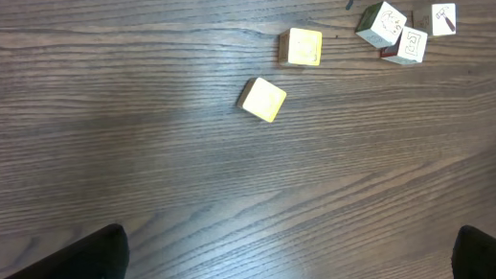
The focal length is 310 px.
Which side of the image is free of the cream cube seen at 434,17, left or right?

Left

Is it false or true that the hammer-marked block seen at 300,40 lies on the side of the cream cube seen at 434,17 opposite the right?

True

